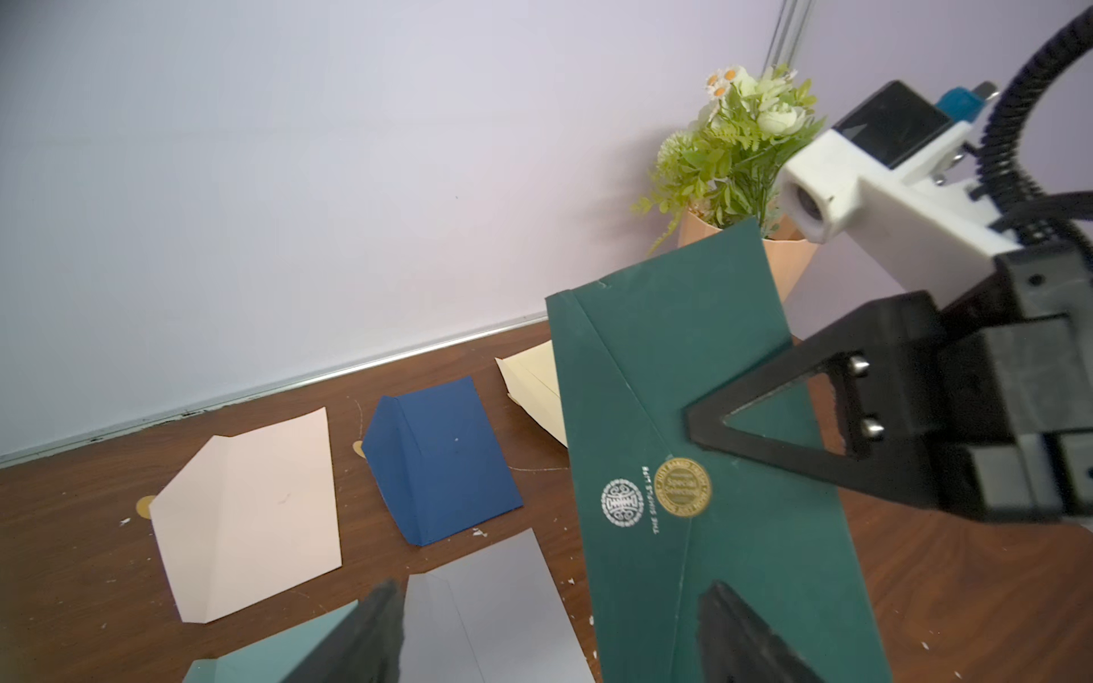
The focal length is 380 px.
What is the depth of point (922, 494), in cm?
12.0
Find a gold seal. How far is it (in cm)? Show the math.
Pixel: (681, 482)
Opposite edges: (654, 488), (710, 488)
Size in pixels = 710 - 654 = 56 px
True size ≈ 2.3 cm
Distance from the camera = focal length · true size / size in pixels = 380 · 2.3 / 56 = 15.6 cm
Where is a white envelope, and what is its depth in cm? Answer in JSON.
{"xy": [245, 513], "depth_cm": 40.8}
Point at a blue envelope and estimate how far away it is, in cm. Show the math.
Pixel: (430, 449)
Opposite edges: (377, 482), (494, 434)
Size in pixels = √((494 - 377)² + (482 - 434)²) = 126 px
True size ≈ 14.1 cm
Distance from the camera = focal length · true size / size in pixels = 380 · 14.1 / 126 = 42.5 cm
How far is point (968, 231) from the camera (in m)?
0.124
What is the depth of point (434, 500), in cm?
42.2
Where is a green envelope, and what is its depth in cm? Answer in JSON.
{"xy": [669, 325], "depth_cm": 18.3}
